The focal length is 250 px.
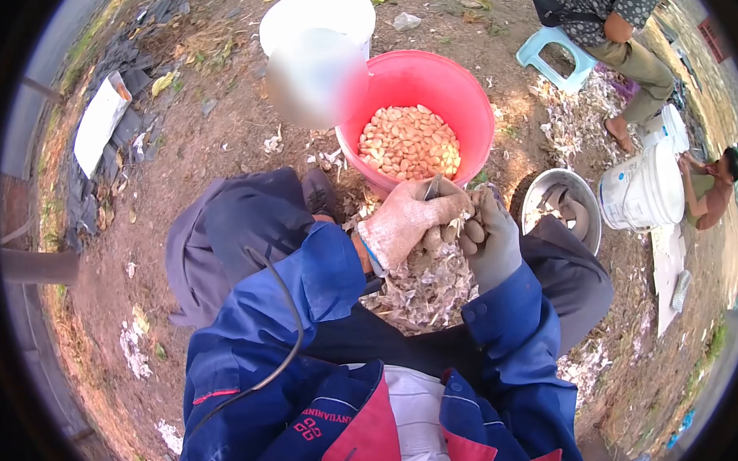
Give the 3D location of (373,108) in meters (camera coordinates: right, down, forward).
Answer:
(0.010, -0.323, 0.615)

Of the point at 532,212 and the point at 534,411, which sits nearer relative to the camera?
the point at 534,411

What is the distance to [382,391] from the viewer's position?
23.0 cm

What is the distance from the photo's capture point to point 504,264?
11.84 inches

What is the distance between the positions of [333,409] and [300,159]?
743mm

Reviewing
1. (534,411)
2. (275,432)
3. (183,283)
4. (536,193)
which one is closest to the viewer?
(275,432)

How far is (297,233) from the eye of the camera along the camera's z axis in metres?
0.388

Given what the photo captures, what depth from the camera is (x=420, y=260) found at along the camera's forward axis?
33.3cm

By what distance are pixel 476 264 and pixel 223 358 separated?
35.1cm

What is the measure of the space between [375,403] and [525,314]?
0.744ft

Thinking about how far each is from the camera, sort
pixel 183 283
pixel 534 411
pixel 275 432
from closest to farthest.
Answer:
pixel 275 432, pixel 534 411, pixel 183 283

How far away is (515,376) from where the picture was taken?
0.270 m

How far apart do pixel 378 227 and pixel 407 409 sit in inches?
9.04

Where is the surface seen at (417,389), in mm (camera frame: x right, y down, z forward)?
(61, 214, 285)

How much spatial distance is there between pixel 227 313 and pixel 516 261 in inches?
15.72

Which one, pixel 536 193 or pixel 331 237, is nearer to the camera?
pixel 331 237

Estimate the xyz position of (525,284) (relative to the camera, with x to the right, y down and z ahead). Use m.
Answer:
(0.209, 0.076, 0.290)

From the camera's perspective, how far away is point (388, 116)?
2.042 ft

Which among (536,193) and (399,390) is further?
(536,193)

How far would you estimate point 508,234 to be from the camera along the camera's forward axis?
11.71 inches

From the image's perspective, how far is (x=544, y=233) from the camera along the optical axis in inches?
19.44

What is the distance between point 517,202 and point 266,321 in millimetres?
795

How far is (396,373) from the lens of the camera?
0.320 m
